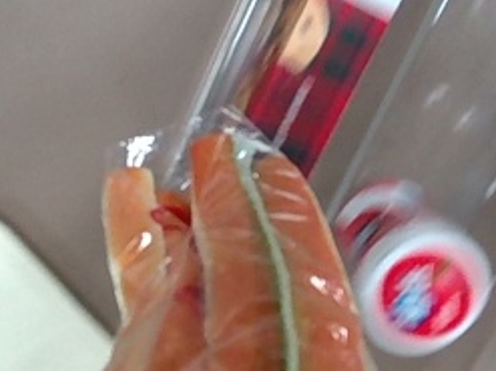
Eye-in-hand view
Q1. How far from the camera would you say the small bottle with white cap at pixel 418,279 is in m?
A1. 0.331 m

